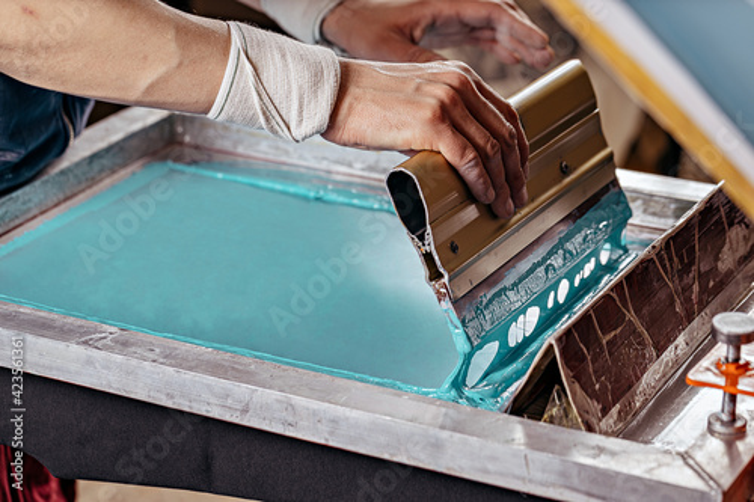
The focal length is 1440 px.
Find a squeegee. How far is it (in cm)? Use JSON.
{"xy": [525, 244], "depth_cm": 96.2}
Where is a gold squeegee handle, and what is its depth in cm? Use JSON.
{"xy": [548, 180], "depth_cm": 99.6}
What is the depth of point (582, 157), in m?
1.040
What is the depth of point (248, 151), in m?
1.273
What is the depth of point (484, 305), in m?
0.918
